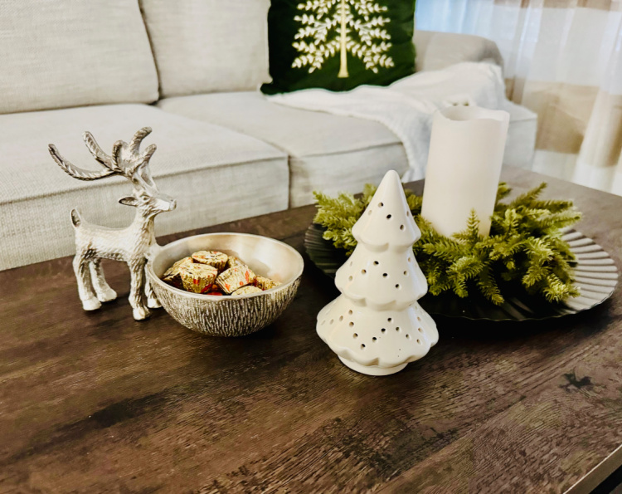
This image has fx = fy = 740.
Depth of the white pillar candle from the viewer? In centimetres, please. Tell me briefly.
It's roughly 84.7 cm from the lens.
How far is the silver reindeer figurine from me, looking through this camera? In centimetres, please. Tell me briefly.
The camera is 77.3 cm from the silver reindeer figurine.
Please compute the straight-line distance between pixel (613, 415) and pixel (362, 330). In centimetres, please. Tell me briefly.
Roughly 24.1 cm in a straight line.
Measure the straight-line distance from the silver reindeer figurine at (118, 238) to the white pillar candle at (464, 168). In centimetres, please. Tell me briefly.
approx 39.4 cm
